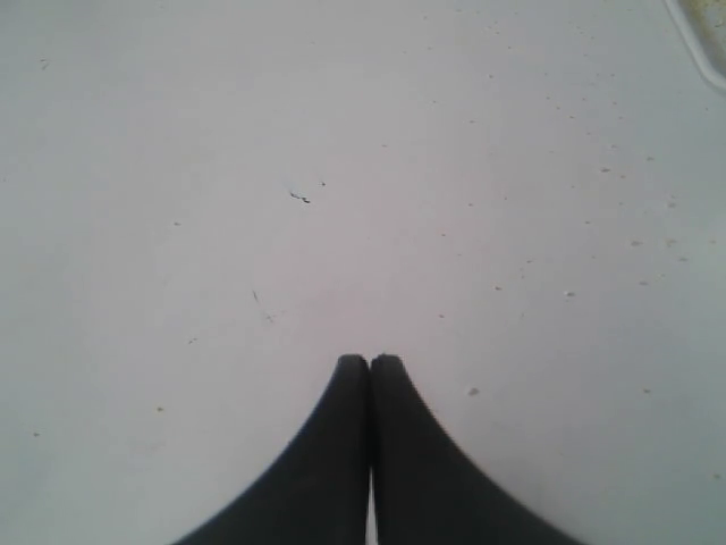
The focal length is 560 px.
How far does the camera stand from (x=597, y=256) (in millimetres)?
275

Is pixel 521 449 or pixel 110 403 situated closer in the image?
pixel 521 449

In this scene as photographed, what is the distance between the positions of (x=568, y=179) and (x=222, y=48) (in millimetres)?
277

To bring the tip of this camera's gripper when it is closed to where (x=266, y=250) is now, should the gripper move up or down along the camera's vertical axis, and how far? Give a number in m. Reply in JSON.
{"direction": "up", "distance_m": 0.030}

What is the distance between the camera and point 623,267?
270mm

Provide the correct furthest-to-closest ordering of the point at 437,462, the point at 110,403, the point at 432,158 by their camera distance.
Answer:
the point at 432,158
the point at 110,403
the point at 437,462

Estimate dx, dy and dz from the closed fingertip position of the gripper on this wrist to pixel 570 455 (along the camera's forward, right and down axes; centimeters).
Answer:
(9.2, 7.6, 4.6)

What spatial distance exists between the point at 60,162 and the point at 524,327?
0.953 feet

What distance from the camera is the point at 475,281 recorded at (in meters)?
0.269

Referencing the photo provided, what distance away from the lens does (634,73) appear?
0.376 meters

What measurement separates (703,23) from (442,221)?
272 millimetres

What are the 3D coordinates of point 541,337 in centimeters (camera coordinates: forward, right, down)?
(24.6, 7.9, 4.0)

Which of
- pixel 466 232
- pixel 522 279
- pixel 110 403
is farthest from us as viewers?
pixel 466 232

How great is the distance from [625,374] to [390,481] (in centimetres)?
19.2

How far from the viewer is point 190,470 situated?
0.217m

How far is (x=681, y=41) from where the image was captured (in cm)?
39.8

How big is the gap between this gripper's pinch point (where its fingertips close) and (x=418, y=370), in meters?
0.123

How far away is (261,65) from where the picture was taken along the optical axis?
1.348 feet

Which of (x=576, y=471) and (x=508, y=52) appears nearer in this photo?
(x=576, y=471)

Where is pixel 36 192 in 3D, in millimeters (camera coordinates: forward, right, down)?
(332, -191, -32)

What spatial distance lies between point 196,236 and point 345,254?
0.082 meters

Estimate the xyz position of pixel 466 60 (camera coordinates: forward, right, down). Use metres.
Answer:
(0.399, 0.075, -0.133)

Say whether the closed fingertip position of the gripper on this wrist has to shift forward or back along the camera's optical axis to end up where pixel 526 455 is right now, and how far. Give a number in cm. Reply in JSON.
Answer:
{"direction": "forward", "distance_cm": 9.3}

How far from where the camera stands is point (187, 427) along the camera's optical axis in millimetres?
228

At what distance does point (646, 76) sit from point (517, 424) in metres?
0.269

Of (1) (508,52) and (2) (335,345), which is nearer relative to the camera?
(2) (335,345)

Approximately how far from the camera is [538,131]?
0.342 m
